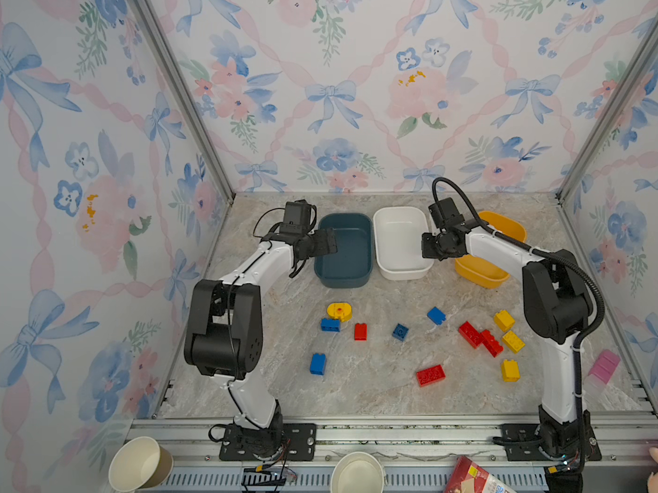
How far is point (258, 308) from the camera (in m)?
0.508
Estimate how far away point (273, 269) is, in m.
0.603
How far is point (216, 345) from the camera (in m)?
0.490
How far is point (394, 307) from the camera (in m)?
0.964
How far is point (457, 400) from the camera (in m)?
0.812
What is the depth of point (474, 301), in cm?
97.5
